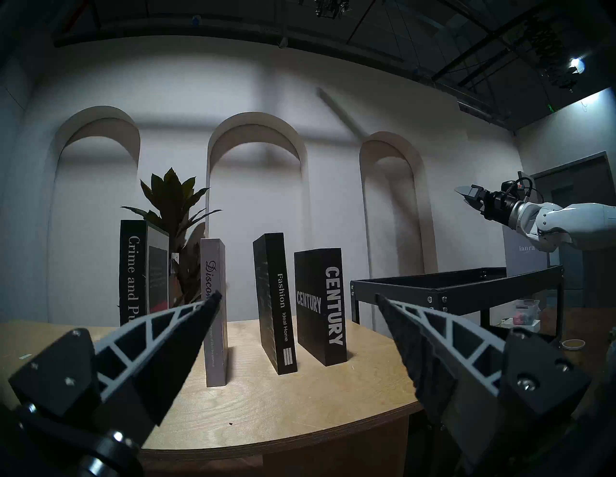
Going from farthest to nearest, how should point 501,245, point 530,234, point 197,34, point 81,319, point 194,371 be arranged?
point 501,245 → point 197,34 → point 81,319 → point 530,234 → point 194,371

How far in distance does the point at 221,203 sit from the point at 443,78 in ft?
11.139

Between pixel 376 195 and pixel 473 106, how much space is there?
246.7cm

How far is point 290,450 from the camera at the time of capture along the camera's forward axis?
0.863 feet

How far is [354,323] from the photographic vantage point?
691mm

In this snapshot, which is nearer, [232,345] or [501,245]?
[232,345]

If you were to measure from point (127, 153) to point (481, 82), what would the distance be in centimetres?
527.4

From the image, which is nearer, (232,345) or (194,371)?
(194,371)

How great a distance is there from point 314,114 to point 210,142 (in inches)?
36.34

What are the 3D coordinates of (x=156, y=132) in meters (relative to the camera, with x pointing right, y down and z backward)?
(-1.078, -0.769, -1.594)

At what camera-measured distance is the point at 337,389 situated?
33.3cm

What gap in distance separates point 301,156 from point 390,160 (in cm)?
102.8

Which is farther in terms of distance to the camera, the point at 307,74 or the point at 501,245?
the point at 501,245

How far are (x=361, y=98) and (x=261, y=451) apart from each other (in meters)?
2.618

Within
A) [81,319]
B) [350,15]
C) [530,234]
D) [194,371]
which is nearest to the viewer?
[194,371]

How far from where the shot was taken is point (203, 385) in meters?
0.349

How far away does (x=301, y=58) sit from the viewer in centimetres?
206.2

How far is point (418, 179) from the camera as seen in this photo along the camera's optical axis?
2.395 metres

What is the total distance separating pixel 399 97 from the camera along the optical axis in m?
2.354

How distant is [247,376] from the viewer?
384 millimetres

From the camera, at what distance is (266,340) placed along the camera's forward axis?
478 millimetres

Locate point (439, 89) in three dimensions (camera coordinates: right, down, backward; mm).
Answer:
(1799, -1933, -2722)

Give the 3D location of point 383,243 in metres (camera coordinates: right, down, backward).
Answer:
(0.798, 0.065, -2.257)
